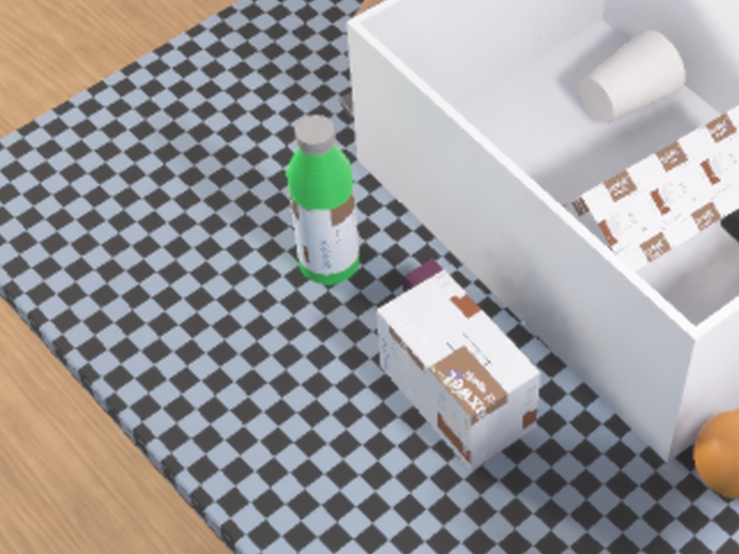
Prompt: Check: the cup near [634, 77] nearer than 200 centimeters to camera? Reply YES or NO.
Response: YES

Prompt: How far does the spot at [509, 155] sit from the cup near [634, 77]? Roughly is fine.
Response: 13 centimeters

Prompt: What's the as-the-crow-flies distance from the bottle near [323, 203] to the box near [459, 368]? Roughly is fine.
Response: 18 centimeters

Prompt: Which is the far one, the box near [459, 368] or the spot at [509, 155]?
Response: The spot at [509, 155]

Prompt: Could you check if the bottle near [323, 203] is closer to the camera than 50 centimeters? Reply YES or NO.
Response: NO

